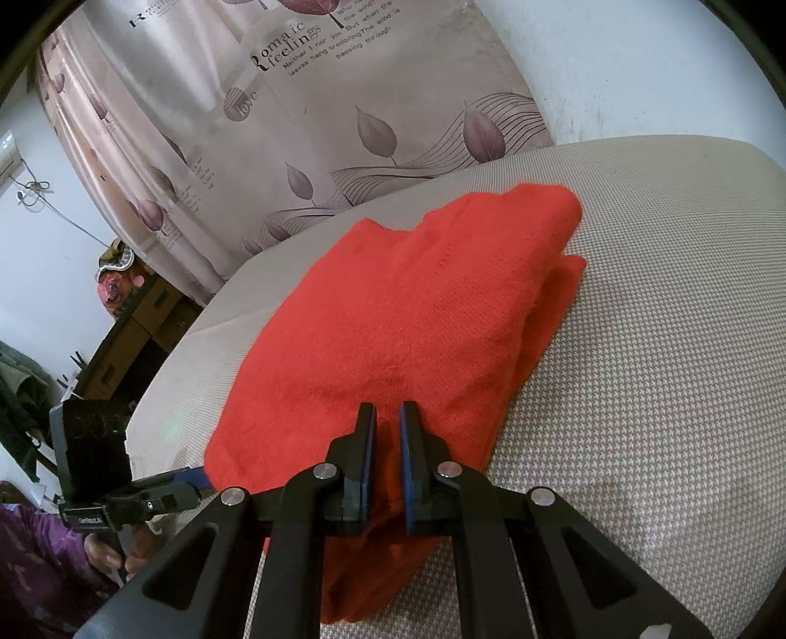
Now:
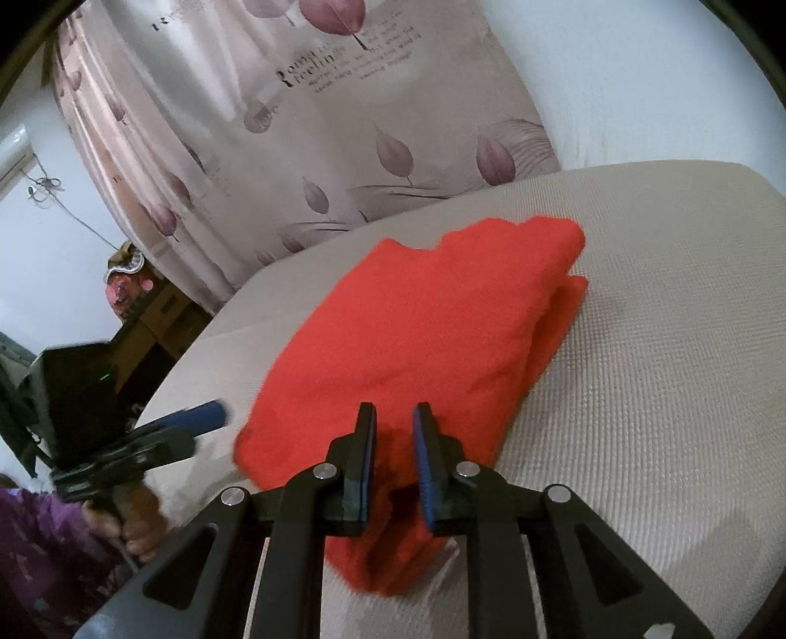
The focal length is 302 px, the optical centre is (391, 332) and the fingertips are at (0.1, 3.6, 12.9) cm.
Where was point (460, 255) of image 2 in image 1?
[442, 235]
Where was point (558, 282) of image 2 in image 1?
[552, 261]
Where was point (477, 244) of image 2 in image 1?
[461, 222]
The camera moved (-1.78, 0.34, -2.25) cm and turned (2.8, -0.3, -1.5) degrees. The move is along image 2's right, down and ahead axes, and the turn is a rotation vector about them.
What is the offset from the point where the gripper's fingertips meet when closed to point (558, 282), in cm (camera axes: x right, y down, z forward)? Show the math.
Match in image 1: (552, 261)
Lens distortion: too large to triangulate
Depth by eye ≈ 14.0 cm
Right of the camera ≈ 8.8 cm
Down from the camera ≈ -2.6 cm
From the fingertips = (right, down, depth) - fingertips = (8.8, -2.6, 14.0) - (0.1, 3.6, 12.9) = (8.7, -6.2, 1.1) cm
Would the fingertips close on that exact spot? no
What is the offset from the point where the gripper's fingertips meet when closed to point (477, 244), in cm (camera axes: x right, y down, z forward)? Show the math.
Match in image 1: (461, 222)
Lens distortion: too large to triangulate
Depth by eye ≈ 20.8 cm
Right of the camera ≈ 6.3 cm
Down from the camera ≈ -6.4 cm
From the fingertips = (right, down, depth) - fingertips = (6.3, -6.4, 20.8) - (0.1, 3.6, 12.9) = (6.2, -10.0, 7.9) cm
Would the fingertips close on that exact spot? no
